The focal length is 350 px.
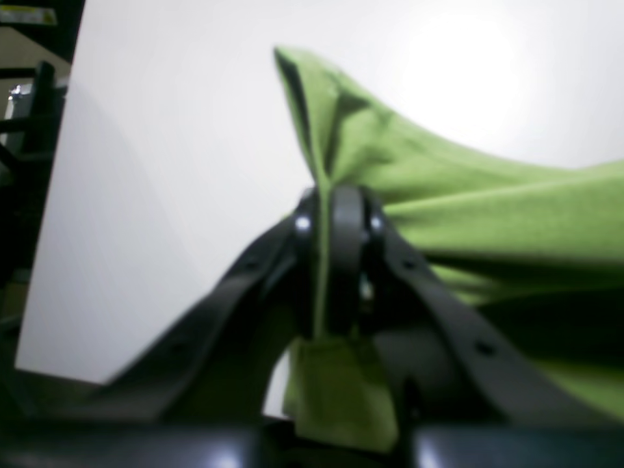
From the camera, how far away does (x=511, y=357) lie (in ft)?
0.193

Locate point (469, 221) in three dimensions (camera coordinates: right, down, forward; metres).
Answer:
(0.059, -0.005, 0.129)

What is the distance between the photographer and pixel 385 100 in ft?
0.578

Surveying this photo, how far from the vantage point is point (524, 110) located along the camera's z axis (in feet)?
0.498

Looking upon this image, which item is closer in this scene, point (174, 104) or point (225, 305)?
point (225, 305)

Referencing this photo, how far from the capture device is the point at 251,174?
200mm

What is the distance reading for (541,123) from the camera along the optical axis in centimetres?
14.8

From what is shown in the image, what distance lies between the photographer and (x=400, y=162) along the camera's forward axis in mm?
147

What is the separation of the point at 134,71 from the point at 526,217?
0.855 feet

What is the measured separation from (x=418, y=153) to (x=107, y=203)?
201 mm

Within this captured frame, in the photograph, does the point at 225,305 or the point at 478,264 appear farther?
the point at 478,264

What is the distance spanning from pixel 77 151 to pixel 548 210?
0.951ft

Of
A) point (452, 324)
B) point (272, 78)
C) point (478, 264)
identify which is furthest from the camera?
point (272, 78)

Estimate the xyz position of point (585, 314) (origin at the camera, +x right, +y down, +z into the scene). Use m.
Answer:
(0.101, 0.030, 0.124)

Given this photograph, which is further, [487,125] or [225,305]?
[487,125]

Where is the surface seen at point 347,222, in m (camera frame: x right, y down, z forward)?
(0.010, -0.003, 0.098)

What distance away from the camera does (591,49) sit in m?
0.145

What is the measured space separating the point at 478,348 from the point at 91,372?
0.770ft

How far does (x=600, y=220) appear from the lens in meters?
0.113

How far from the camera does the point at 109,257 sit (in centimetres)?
23.0

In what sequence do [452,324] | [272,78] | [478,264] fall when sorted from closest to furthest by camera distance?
[452,324] → [478,264] → [272,78]

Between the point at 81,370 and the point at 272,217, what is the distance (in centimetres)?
15.5

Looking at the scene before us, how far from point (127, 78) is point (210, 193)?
0.119 meters
